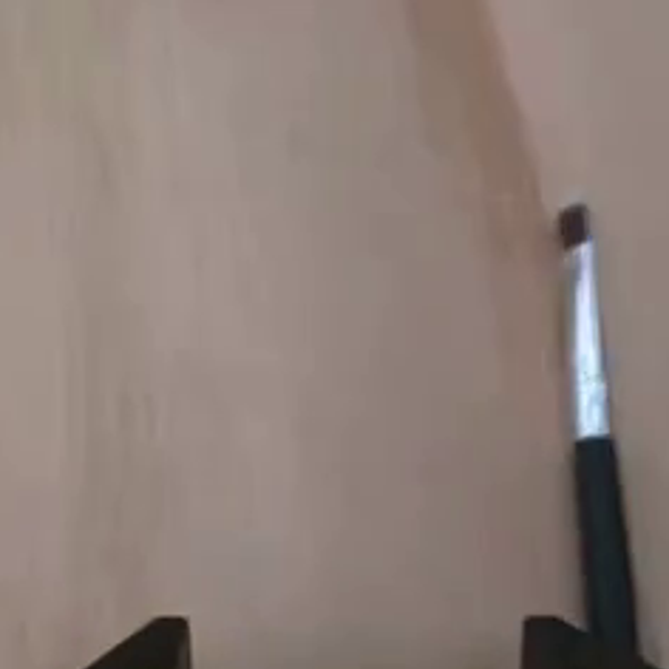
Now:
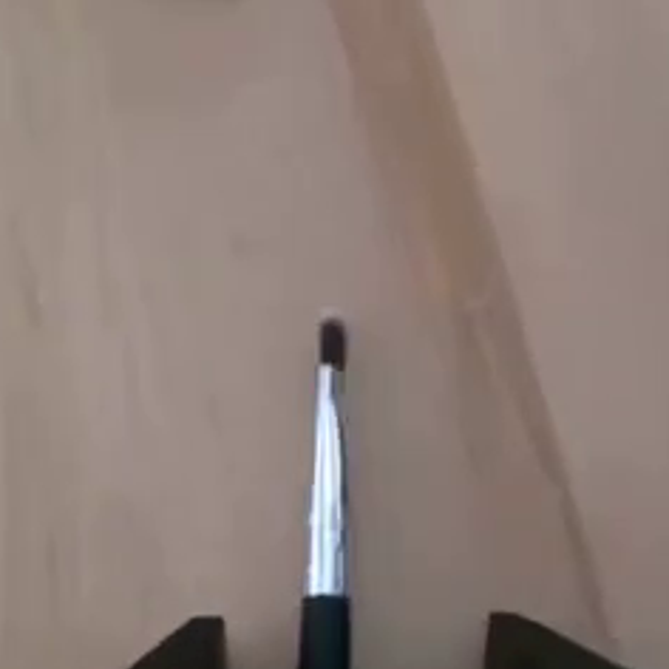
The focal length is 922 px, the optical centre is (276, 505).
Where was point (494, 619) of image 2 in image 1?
on the gripper
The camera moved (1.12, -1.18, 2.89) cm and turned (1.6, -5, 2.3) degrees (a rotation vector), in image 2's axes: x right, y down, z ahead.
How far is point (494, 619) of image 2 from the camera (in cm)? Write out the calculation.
Match in image 1: it moves with the camera, so can't triangulate
Estimated depth: about 10.2 cm
